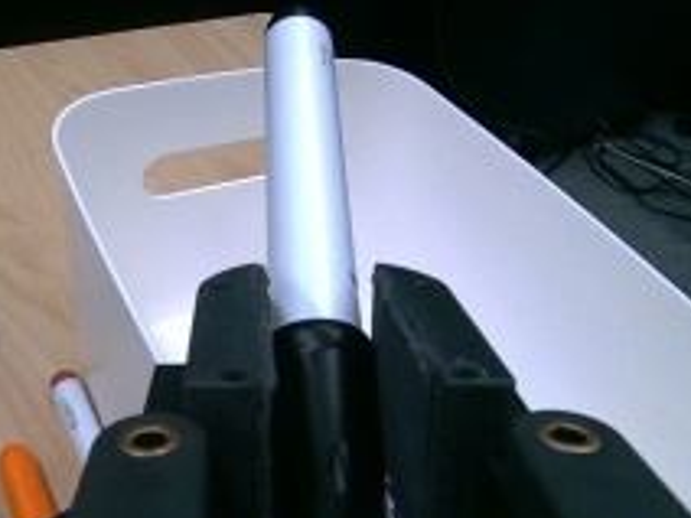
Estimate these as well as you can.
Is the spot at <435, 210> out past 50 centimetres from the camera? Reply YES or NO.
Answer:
NO.
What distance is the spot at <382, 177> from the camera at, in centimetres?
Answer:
37.6
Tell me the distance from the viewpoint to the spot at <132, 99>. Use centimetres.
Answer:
29.1
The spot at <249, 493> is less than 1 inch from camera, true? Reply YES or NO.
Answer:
NO.
